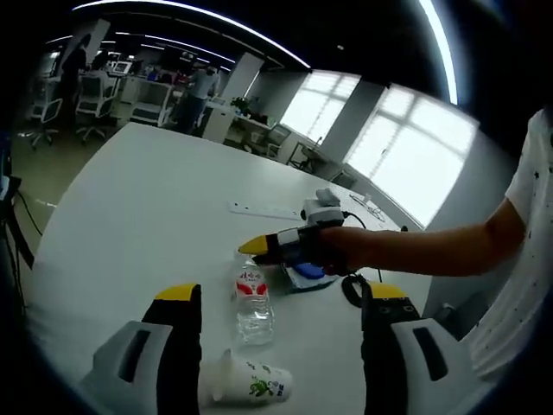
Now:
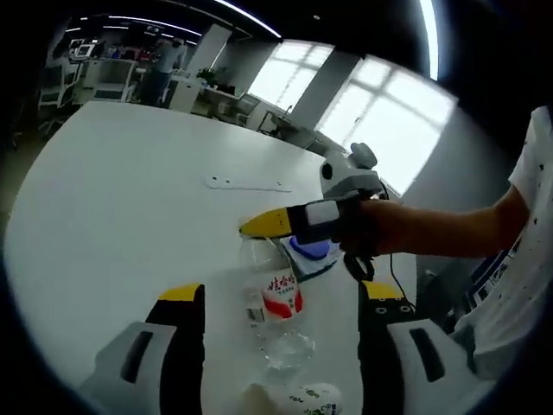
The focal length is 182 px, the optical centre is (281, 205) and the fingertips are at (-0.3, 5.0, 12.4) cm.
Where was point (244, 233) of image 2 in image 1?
[242, 252]
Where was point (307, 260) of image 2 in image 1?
[302, 278]
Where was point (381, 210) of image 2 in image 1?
[337, 234]
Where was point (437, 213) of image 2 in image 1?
[403, 234]
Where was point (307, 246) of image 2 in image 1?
[305, 266]
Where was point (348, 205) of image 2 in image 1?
[309, 232]
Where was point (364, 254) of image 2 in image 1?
[341, 271]
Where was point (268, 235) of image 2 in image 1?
[255, 254]
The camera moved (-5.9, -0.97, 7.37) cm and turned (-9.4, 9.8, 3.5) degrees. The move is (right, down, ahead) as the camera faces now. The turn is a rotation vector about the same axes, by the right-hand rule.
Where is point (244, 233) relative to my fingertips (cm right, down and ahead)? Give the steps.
In image 1: (242, 252)
Lens distortion: small
Without the rotation = (242, 252) rotated by (9.4, -9.8, -3.5) degrees = (212, 226)
Disparity in x = 212 - 244 = -32 px
Pixels from centre = 212 - 281 = -69 px
Depth = (focal length * move right - pixels from centre * move ahead) / disparity = (182 * (-5.9) - (-69) * 7.37) / (-32) = (-1073.8 - (-508.53)) / (-32) = -565.27 / (-32) = 17.7 cm
Right of the camera = (x - centre x) * depth / focal length = (244 - 281) * 17.7 / 182 = -3.6 cm
Down from the camera = (y - centre y) * depth / focal length = (233 - 205) * 17.7 / 182 = 2.7 cm
From the fingertips = (right, down, depth) - fingertips = (-3.6, 2.7, 17.7) - (-0.3, 5.0, 12.4) = (-3.3, -2.3, 5.3) cm
If I closed now, would that point be between the fingertips? no
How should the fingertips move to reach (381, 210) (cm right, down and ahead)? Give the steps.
In image 1: (337, 234)
Lens distortion: too large to triangulate
Depth by eye ≈ 19.9 cm
Right of the camera ≈ 12.2 cm
Down from the camera ≈ 0.6 cm
From the fingertips = (right, down, depth) - fingertips = (12.2, 0.6, 19.9) - (-0.3, 5.0, 12.4) = (12.5, -4.4, 7.5) cm
If I closed now, would that point be between the fingertips? no
